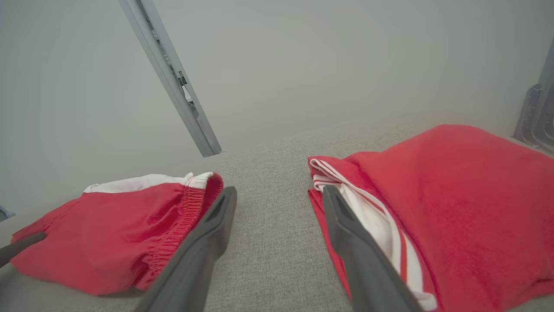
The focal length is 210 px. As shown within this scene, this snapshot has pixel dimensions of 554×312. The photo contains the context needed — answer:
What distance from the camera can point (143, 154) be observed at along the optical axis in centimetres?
70.9

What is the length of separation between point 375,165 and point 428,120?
189mm

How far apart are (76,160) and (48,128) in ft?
0.409

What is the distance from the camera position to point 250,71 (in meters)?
0.572

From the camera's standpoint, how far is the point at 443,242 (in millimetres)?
126

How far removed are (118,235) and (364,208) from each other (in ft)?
0.772

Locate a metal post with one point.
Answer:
(173, 82)

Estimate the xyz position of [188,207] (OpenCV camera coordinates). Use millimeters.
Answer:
(-87, 33, 213)

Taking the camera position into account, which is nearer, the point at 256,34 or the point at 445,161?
the point at 445,161

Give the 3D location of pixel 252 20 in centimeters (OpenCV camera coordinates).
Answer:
(-5.4, -36.9, 50.6)

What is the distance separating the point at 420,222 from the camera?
13.5cm

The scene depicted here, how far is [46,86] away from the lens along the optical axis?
22.99 inches

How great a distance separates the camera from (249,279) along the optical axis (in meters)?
0.164

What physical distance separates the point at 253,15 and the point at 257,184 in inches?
17.94

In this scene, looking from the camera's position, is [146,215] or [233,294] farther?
[146,215]

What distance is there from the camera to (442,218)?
13.7cm

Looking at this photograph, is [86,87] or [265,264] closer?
[265,264]

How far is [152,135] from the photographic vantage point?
671 millimetres
